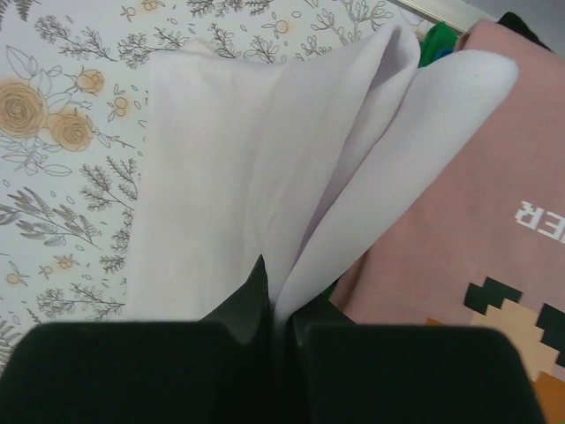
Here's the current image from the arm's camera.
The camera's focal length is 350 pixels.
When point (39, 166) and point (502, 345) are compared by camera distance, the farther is point (39, 166).
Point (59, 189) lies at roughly 258 millimetres from the camera.
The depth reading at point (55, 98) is 249 millimetres.
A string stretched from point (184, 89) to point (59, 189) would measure 122 millimetres.
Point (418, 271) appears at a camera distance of 194 millimetres.
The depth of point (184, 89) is 237 millimetres.
